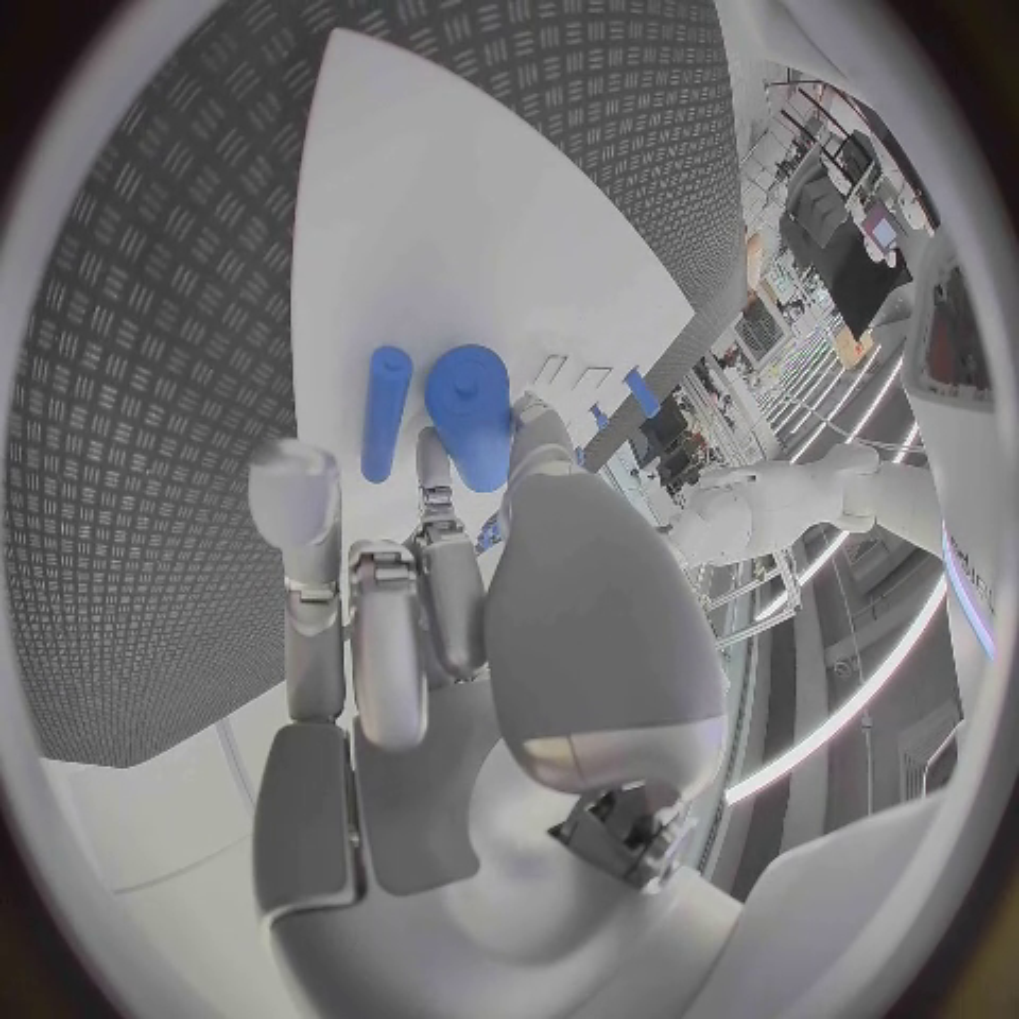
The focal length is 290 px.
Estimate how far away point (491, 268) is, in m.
0.088
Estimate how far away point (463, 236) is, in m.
0.072
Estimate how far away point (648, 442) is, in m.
1.674
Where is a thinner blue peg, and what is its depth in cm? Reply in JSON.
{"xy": [385, 415], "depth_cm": 8.9}
